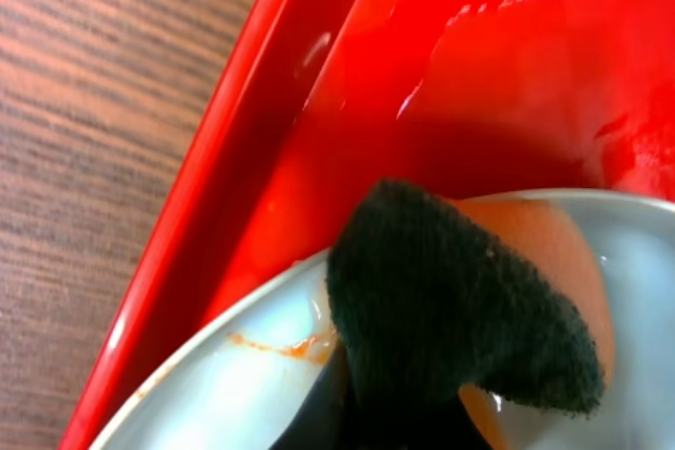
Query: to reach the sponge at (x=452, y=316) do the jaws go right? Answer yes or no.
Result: Yes
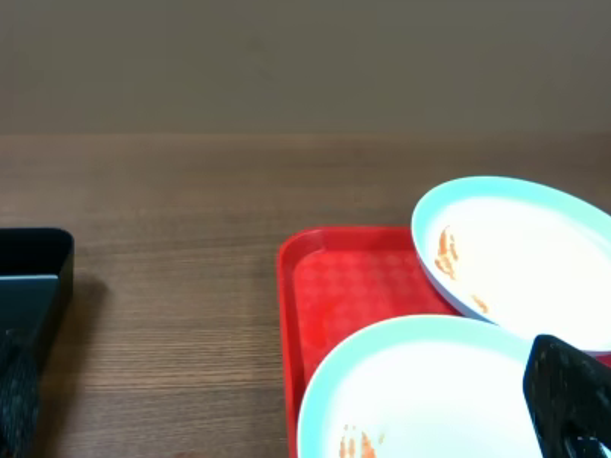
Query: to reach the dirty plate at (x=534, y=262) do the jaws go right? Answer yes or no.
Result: Yes
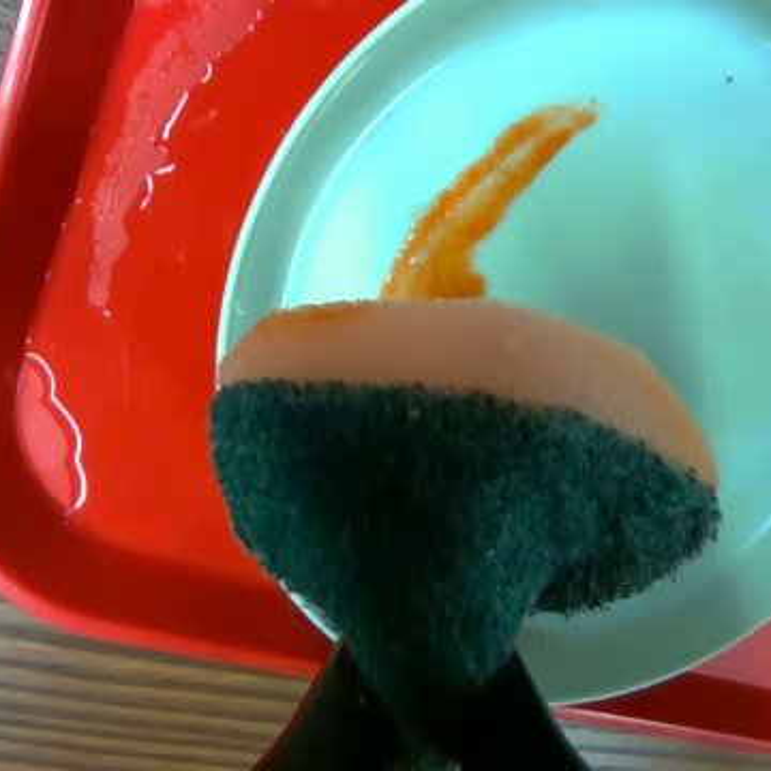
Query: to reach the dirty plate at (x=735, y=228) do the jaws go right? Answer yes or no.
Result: Yes
